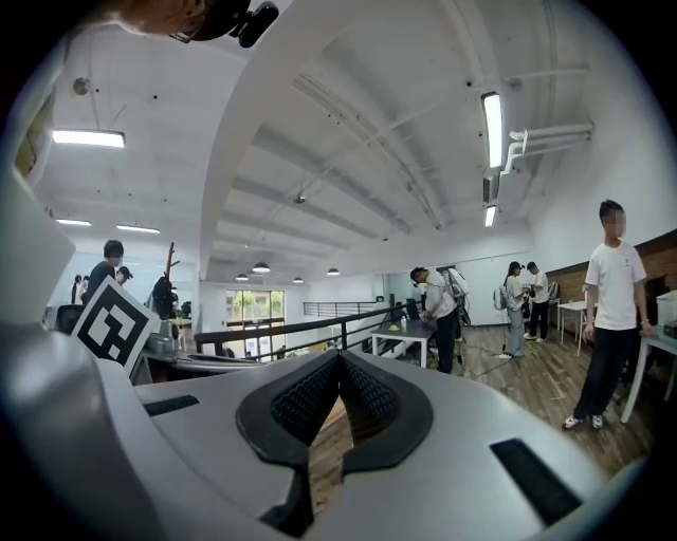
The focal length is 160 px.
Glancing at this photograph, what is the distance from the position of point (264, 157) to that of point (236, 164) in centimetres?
182.9

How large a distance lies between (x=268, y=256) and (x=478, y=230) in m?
7.926

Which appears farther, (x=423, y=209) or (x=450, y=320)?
(x=423, y=209)

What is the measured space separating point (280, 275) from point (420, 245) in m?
5.999

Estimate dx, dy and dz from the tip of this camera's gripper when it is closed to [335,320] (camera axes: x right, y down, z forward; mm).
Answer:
(-45, 557, 1809)

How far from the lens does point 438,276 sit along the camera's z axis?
1.912 metres

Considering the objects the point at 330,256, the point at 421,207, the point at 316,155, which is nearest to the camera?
the point at 316,155

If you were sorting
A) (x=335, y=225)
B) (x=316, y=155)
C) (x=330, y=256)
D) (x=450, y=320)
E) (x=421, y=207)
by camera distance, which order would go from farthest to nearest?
(x=330, y=256)
(x=335, y=225)
(x=421, y=207)
(x=316, y=155)
(x=450, y=320)

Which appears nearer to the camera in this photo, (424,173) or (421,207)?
(424,173)

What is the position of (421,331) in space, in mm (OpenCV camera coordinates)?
(1134, 834, 1998)

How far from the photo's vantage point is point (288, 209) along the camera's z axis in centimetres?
395.0

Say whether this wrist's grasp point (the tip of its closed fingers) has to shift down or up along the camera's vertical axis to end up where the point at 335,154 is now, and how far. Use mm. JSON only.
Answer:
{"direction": "up", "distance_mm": 2060}

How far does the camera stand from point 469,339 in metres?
3.225

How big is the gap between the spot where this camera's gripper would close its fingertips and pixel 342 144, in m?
2.915

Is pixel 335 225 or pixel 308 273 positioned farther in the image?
pixel 308 273

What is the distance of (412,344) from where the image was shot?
339.3 centimetres

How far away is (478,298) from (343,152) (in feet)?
18.242

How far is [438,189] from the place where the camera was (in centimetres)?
313.1

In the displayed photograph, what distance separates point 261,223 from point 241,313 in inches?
169.53

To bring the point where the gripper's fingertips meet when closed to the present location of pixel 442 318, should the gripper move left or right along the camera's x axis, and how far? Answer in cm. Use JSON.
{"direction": "right", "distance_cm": 135.3}

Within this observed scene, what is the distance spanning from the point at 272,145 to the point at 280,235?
3.395 meters

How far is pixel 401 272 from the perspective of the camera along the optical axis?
585.9 cm

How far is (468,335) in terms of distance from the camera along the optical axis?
3.556 metres

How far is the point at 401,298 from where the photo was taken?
5998 mm

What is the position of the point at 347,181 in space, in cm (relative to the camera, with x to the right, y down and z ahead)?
(15.8, -193.3, 312.3)

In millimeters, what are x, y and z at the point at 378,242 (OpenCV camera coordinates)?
(1585, -1210, 6451)

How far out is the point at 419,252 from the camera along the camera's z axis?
5.450m
